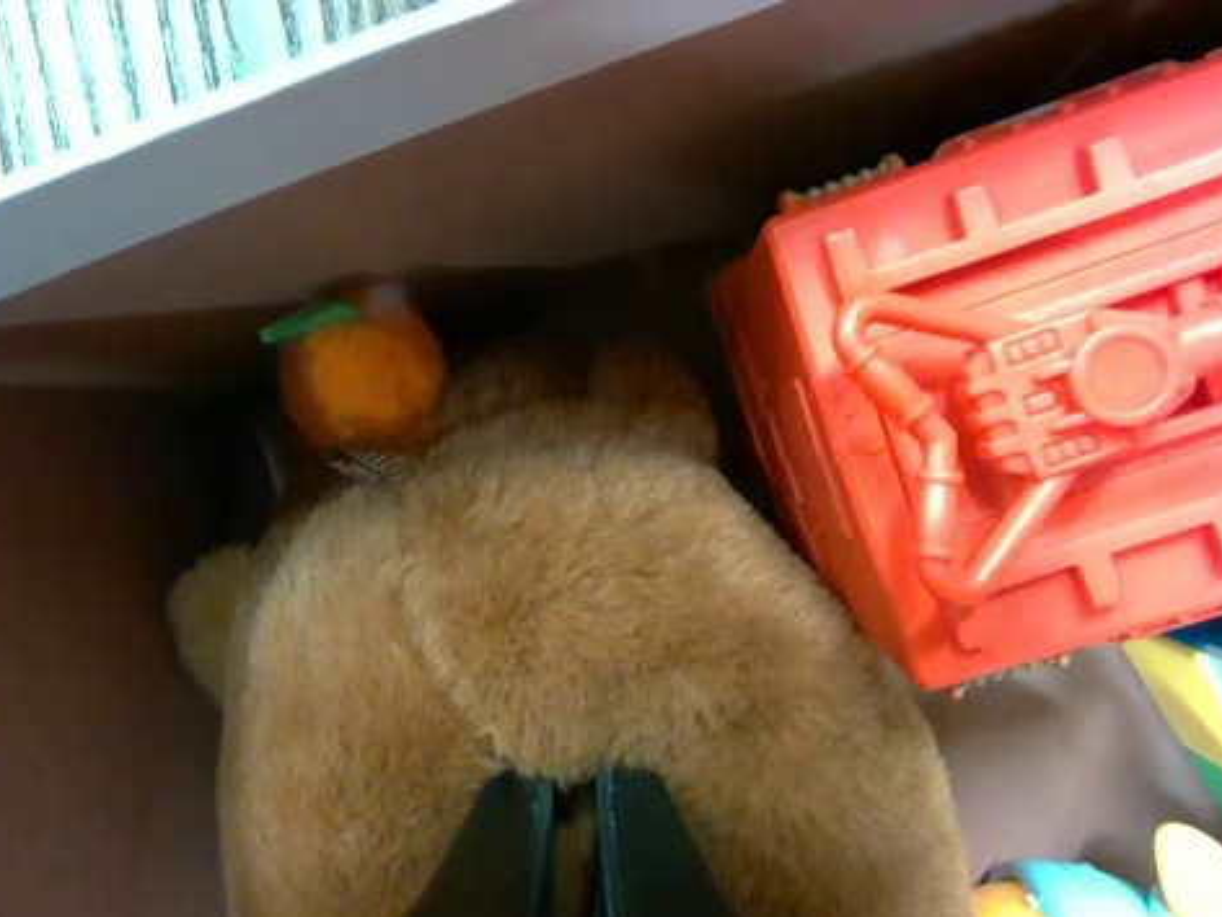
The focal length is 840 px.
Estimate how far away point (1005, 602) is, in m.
0.072
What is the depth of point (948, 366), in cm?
6.9
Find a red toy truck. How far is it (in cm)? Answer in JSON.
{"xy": [1067, 332], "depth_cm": 6.3}
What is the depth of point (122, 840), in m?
0.096
